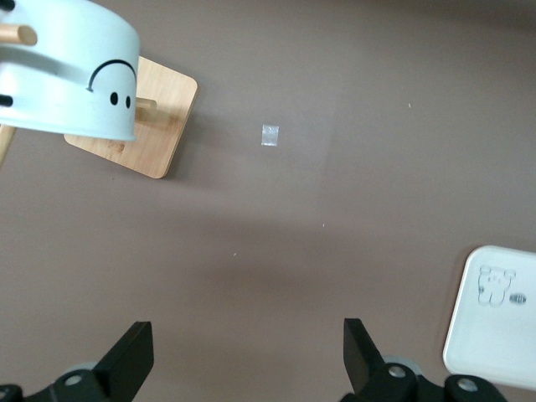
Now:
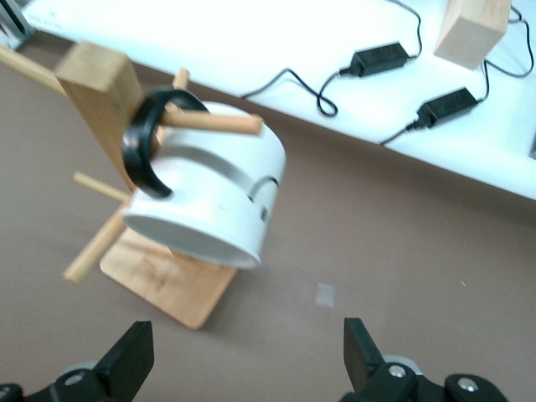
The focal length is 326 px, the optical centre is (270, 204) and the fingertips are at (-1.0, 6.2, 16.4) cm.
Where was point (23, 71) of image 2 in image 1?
out of view
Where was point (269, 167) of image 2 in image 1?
[105, 50]
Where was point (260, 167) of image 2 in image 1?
[92, 56]
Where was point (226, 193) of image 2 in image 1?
[62, 91]
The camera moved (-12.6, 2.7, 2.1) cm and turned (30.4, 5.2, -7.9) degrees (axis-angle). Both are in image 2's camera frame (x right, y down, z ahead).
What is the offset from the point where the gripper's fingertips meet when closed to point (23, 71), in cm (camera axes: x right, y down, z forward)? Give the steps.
Match in image 1: out of view, so can't triangulate
Depth by eye: about 19.1 cm
Right of the camera: about -14.7 cm
Down from the camera: about -7.9 cm
From the fingertips = (right, down, depth) - fingertips = (-14.7, -7.9, 19.1) - (-1.0, 6.2, 16.4) = (-13.7, -14.1, 2.7) cm
If I closed now, would that point be between the fingertips? no
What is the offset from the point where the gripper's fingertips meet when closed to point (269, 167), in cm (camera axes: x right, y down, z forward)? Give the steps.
Match in image 1: (105, 50)
Lens distortion: small
Without the rotation = (105, 50) rotated by (-30.4, -5.2, 7.9) degrees = (97, 209)
Parallax in x = 97 - 269 = -172 px
Pixels from centre = 97 - 270 = -173 px
Depth = (focal length * move right - pixels from centre * move ahead) / parallax = (326 * (-12.6) - (-173) * 2.1) / (-172) = (-4107.6 - (-363.3)) / (-172) = -3744.3 / (-172) = 21.8 cm
Right of the camera = (x - centre x) * depth / focal length = (269 - 270) * 21.8 / 326 = -0.1 cm
Down from the camera = (y - centre y) * depth / focal length = (167 - 204) * 21.8 / 326 = -2.5 cm
From the fingertips = (right, down, depth) - fingertips = (-0.1, -2.5, 21.8) - (-1.0, 6.2, 16.4) = (0.9, -8.7, 5.4) cm
If I closed now, would that point be between the fingertips? no
